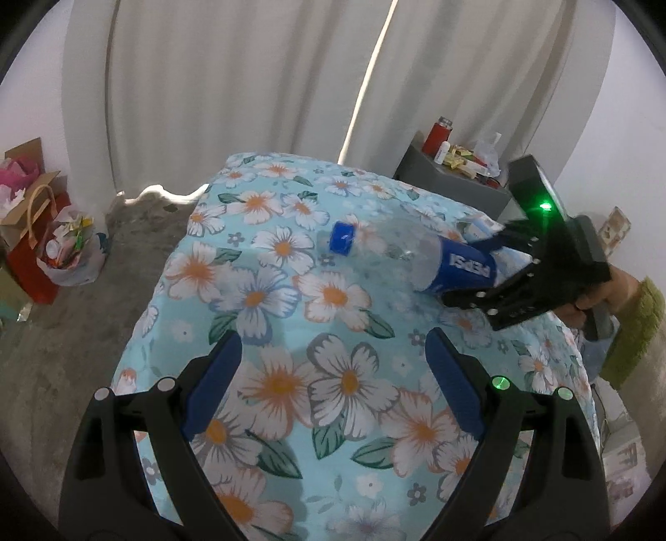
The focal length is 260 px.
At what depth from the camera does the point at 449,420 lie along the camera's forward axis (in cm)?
17.2

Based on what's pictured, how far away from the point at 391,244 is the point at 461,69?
1.189 metres

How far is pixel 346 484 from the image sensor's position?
12.4 cm

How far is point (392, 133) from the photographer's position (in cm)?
99.6

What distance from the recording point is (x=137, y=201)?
0.984 meters

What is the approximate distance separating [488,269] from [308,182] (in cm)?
26.8

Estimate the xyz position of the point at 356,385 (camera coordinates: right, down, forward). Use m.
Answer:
(0.016, 0.089, 0.178)

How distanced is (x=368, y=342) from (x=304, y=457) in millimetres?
108

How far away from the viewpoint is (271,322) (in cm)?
19.4

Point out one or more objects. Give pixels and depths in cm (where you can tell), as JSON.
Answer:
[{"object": "flowered blue tablecloth", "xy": [267, 300], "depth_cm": 20.7}, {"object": "empty clear Pepsi bottle", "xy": [400, 254]}, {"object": "grey side table", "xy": [450, 183], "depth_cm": 92.2}]

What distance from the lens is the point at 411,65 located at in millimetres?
764

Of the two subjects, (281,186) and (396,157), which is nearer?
(281,186)

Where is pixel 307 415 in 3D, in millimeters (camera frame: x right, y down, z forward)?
(-18, 100, 152)

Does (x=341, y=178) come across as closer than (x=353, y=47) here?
Yes

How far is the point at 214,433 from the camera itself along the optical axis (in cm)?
12.4

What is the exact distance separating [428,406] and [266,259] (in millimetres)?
195

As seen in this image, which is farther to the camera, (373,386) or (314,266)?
(314,266)

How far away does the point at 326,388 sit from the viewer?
0.170 metres
